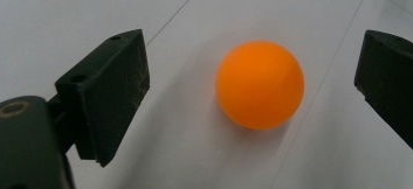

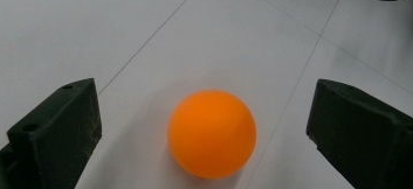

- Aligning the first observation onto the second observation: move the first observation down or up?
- Down.
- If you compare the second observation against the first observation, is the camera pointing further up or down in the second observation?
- Up.
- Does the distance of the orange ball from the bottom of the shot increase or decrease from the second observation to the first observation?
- Increase.
